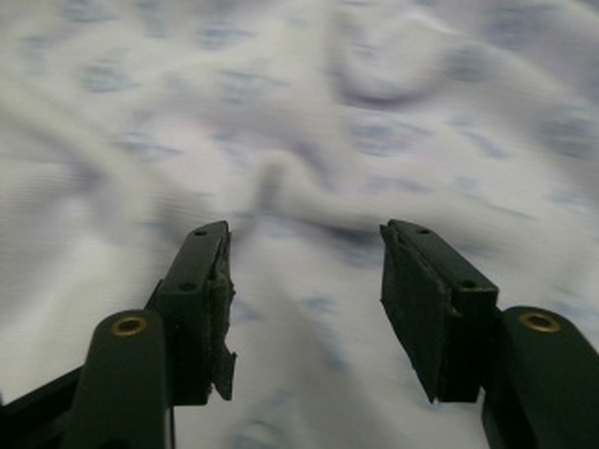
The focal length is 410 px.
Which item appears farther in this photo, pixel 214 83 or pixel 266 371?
pixel 214 83

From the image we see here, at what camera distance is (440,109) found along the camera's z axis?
196 millimetres

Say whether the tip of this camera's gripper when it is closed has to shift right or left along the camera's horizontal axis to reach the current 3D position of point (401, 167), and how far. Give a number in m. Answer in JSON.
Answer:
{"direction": "right", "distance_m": 0.042}

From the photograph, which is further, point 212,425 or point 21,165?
point 21,165

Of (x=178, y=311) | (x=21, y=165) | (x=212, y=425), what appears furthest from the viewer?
(x=21, y=165)

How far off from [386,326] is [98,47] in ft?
0.638

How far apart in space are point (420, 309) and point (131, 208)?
4.85 inches

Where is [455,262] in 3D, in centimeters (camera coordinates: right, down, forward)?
(3.0, 0.7, 8.1)

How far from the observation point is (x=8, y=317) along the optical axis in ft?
0.465

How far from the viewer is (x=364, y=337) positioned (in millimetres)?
144

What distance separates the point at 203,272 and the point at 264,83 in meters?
0.142

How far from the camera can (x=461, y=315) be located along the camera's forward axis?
0.072m

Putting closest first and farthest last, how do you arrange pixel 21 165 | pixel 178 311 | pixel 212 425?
pixel 178 311
pixel 212 425
pixel 21 165

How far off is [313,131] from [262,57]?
0.175ft

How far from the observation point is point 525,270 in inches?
6.39

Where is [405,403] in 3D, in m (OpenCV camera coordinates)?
(0.035, 0.059, 0.137)

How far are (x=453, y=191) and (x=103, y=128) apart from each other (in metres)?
0.156

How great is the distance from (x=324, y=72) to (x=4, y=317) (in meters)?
0.173

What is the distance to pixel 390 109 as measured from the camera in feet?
0.634

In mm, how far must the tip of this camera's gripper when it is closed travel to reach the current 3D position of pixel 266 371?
54

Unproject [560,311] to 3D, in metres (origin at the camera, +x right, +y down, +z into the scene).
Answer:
(0.097, 0.032, 0.157)

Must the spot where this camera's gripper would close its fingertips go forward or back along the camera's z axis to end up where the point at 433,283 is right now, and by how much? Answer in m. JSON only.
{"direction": "back", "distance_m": 0.036}

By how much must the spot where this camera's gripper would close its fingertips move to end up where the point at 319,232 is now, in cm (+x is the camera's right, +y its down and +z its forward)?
(0.6, -0.3, 5.1)

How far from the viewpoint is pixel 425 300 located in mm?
80

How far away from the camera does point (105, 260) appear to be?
6.06 inches

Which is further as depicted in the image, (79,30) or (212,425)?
(79,30)

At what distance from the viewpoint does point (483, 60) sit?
20.8 centimetres
